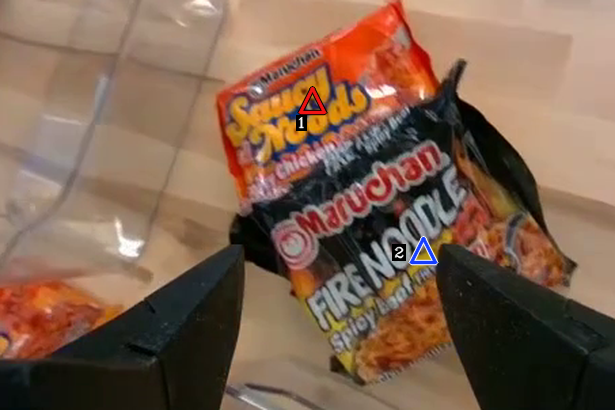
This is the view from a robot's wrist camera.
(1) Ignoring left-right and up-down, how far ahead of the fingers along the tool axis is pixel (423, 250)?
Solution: ~8.3 centimetres.
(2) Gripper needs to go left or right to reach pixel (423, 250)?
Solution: Right.
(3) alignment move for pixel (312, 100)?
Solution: Left by 0.9 centimetres, up by 1.7 centimetres.
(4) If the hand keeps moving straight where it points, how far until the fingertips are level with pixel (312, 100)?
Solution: ~15.8 centimetres.
